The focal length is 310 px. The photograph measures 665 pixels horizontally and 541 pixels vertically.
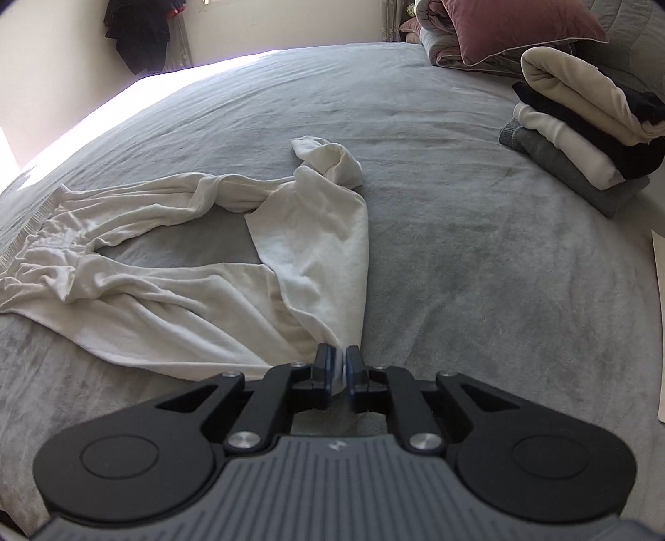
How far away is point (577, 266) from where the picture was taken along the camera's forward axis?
19.6 centimetres

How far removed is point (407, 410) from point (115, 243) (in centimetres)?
32.1

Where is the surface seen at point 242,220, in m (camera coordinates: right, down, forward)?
(-0.083, -0.050, 0.265)

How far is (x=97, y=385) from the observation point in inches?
6.18

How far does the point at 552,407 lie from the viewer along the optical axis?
0.13m

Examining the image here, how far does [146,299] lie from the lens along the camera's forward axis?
20.1 centimetres

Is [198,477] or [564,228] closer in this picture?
[198,477]

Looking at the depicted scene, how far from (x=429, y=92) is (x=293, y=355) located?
56.1 cm

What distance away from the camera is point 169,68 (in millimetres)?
1849

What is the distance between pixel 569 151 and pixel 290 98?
486mm

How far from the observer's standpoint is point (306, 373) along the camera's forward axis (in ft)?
0.33

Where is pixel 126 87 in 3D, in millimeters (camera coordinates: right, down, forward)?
(-1589, -1440, 1618)

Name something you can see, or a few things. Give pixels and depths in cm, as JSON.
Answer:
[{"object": "trousers", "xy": [166, 291], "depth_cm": 19.9}]

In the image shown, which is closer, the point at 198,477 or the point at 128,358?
the point at 198,477

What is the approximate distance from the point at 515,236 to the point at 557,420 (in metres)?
0.21

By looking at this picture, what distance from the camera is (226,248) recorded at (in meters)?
0.24

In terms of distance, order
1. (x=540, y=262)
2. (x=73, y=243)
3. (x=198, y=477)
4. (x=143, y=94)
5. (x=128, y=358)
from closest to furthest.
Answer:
(x=198, y=477) → (x=128, y=358) → (x=540, y=262) → (x=73, y=243) → (x=143, y=94)

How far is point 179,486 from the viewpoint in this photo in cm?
4.0
